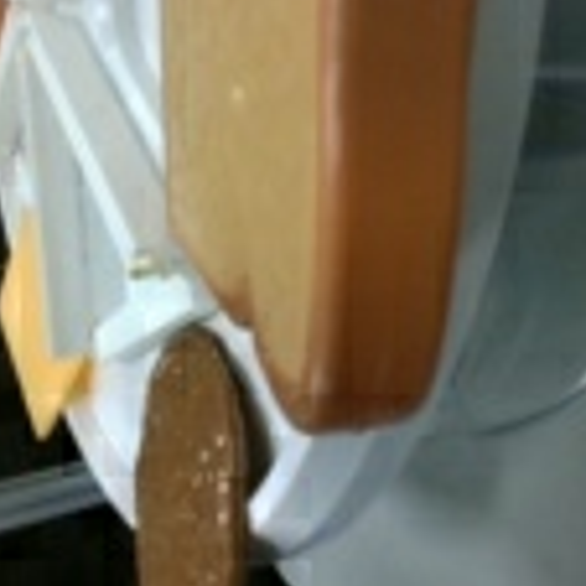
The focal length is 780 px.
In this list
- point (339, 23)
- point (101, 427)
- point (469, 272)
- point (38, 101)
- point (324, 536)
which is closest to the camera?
point (339, 23)

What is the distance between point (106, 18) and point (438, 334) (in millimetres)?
135

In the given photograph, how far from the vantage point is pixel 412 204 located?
0.066 meters

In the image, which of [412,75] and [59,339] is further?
[59,339]

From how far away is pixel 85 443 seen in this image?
25.3cm

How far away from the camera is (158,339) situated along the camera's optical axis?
0.184m

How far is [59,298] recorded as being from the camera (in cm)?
21.2

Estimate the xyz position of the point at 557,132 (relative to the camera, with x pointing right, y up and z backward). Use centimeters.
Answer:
(4.9, 3.0, -14.7)

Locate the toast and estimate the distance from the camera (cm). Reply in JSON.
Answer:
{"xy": [324, 173], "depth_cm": 6.6}

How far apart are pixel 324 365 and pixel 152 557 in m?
0.129

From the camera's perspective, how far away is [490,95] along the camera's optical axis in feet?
0.297

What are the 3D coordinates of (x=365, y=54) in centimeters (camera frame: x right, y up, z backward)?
(0.6, 1.9, -6.3)

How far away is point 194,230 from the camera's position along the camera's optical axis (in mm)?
120

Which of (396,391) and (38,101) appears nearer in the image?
(396,391)

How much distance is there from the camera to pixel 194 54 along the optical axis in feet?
0.361

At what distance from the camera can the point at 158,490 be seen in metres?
0.183

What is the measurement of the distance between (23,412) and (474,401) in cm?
55.0

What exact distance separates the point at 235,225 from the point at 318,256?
29 mm
